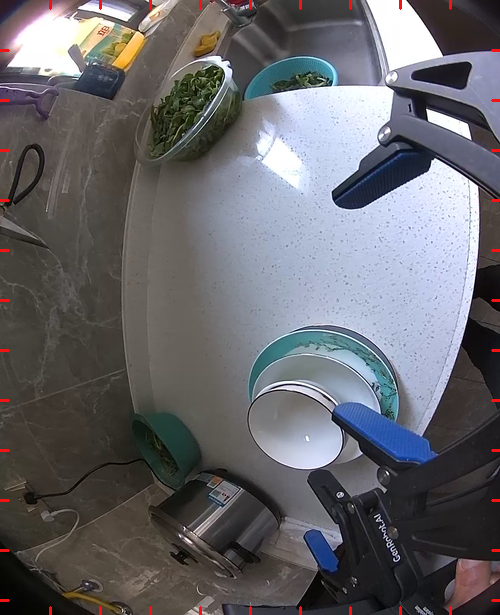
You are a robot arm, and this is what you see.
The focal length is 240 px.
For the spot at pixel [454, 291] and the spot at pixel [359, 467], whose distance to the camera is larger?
The spot at pixel [359, 467].
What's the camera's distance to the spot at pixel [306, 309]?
Approximately 31.1 cm.
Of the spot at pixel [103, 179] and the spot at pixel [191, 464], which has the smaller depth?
The spot at pixel [103, 179].
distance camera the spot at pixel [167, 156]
Approximately 29.5 cm.
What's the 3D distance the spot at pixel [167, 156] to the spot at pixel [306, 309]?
Approximately 32.2 cm.
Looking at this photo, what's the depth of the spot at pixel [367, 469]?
Approximately 28.4 cm.
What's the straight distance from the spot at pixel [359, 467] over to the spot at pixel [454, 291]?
Approximately 29.7 cm.
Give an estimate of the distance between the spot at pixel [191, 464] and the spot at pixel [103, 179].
Approximately 63.7 cm.
